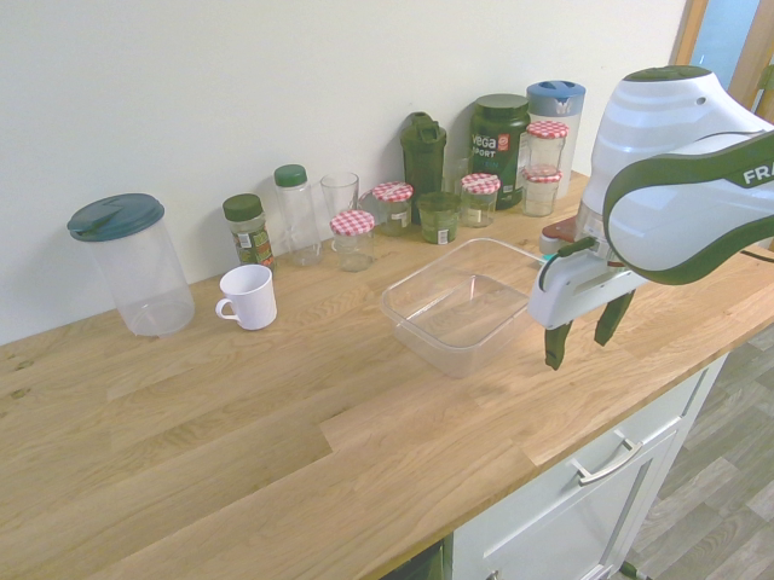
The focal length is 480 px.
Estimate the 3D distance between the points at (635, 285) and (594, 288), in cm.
8.1
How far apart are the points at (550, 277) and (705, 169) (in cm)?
19.6
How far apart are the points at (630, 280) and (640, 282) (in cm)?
2.3
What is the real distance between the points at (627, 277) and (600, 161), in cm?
15.9
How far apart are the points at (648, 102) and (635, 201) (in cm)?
11.5
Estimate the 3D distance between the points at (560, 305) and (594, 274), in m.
0.051
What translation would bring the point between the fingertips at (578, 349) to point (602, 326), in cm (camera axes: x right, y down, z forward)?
3.4, -3.0, 0.3
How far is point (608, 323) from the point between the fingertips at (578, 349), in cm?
5.2
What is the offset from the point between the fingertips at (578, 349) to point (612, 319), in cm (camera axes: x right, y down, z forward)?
3.8, -4.1, -1.5
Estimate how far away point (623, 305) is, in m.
0.598
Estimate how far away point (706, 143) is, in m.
0.372
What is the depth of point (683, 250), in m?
0.339
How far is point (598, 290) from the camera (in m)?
0.533
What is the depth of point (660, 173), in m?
0.340
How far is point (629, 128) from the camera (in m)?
0.424
